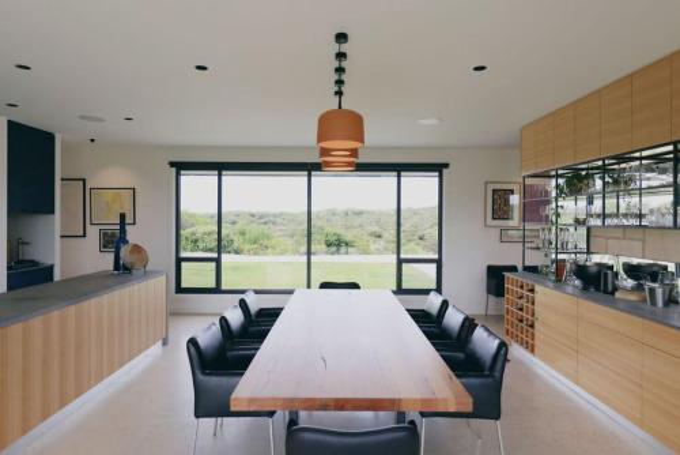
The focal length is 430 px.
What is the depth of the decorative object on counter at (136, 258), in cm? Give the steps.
Opposite edges: (131, 242), (131, 271)
Actual size ≈ 30.7 cm
Size in the image = 271 − 242 = 29 px
Depth = focal length × actual size / size in the image = 430 × 30.7 / 29 = 455.2 cm
